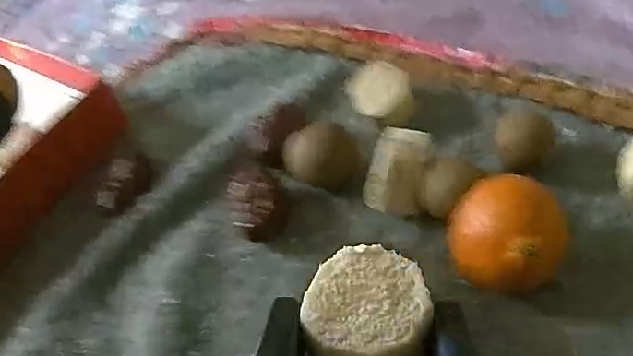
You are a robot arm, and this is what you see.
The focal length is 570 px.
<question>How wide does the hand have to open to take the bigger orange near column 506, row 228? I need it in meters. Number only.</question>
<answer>0.035</answer>
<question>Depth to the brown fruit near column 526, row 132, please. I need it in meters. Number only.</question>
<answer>0.184</answer>
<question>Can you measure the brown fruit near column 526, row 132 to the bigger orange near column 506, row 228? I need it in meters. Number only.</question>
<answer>0.048</answer>
